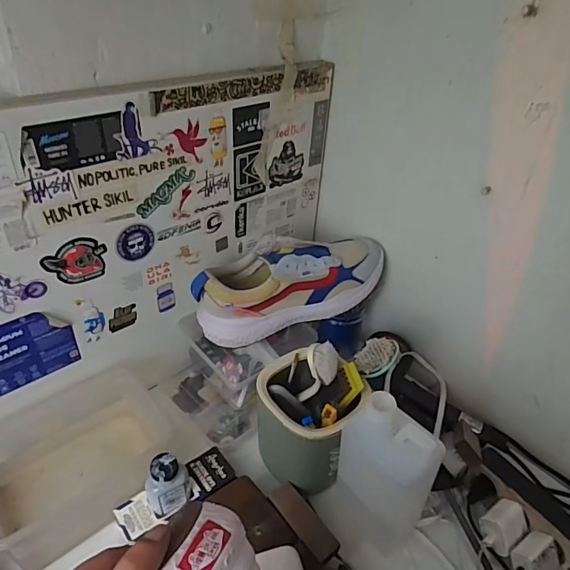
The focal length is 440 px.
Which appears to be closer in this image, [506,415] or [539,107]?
[539,107]

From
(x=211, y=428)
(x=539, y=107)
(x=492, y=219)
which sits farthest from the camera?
(x=211, y=428)

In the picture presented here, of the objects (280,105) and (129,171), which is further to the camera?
(280,105)

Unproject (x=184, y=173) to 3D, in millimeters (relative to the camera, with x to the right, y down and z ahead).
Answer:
(-127, -140, 554)

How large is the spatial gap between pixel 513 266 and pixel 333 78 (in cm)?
36.9

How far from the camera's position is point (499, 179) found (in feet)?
1.749

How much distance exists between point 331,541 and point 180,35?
0.602m

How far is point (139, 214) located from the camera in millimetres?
537

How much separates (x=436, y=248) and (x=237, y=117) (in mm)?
334

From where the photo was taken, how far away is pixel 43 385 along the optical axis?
1.844ft

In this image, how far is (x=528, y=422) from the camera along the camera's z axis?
0.629 metres

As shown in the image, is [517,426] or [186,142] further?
[517,426]

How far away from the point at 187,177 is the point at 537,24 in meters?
0.416

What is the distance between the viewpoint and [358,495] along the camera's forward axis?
0.492 meters

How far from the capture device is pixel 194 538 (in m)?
0.217

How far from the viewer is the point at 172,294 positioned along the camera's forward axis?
0.639 m

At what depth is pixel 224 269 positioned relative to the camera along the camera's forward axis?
0.613 m

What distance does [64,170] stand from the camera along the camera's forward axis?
45.2 cm

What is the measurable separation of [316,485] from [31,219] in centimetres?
44.5

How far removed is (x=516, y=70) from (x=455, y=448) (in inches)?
17.58

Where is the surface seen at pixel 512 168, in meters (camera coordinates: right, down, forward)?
(0.267, -0.137, 0.518)

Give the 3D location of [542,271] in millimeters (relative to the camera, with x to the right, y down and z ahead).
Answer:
(316, -17, 540)

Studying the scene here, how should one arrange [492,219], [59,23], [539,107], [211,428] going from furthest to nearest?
[211,428], [492,219], [539,107], [59,23]
